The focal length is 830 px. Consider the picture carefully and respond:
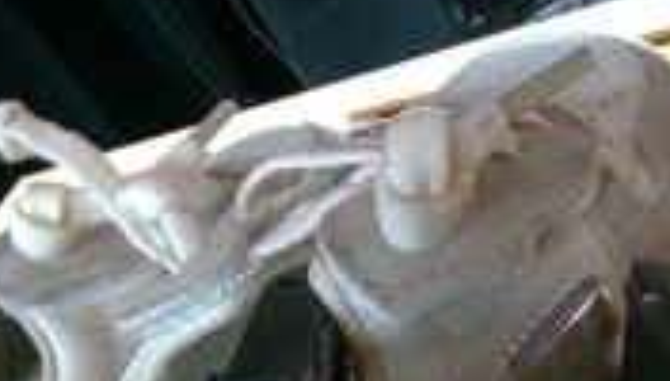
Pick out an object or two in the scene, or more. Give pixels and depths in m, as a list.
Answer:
- sneaker (504, 177): 0.108 m

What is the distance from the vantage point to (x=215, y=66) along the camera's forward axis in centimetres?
156.3

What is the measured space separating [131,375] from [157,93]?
1.518 metres

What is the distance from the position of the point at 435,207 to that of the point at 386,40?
1594mm

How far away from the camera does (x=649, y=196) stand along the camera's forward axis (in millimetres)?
114

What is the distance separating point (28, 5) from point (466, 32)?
82.5 cm

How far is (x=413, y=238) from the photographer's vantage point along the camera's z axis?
94 mm

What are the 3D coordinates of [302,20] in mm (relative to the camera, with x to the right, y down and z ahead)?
(-56, -315, 1612)

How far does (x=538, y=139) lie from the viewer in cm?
11.8

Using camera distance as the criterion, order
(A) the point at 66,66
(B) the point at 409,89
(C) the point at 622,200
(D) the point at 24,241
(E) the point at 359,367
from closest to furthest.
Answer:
(E) the point at 359,367, (C) the point at 622,200, (D) the point at 24,241, (B) the point at 409,89, (A) the point at 66,66

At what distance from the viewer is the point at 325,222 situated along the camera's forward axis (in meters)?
0.101

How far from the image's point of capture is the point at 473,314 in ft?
0.294

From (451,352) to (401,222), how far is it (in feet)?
0.053

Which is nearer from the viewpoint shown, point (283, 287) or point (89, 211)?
point (283, 287)

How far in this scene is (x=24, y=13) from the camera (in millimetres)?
1479

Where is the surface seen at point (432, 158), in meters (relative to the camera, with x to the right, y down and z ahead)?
(0.011, -0.004, 0.094)

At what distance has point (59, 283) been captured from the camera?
12.6cm

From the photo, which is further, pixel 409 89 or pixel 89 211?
pixel 409 89
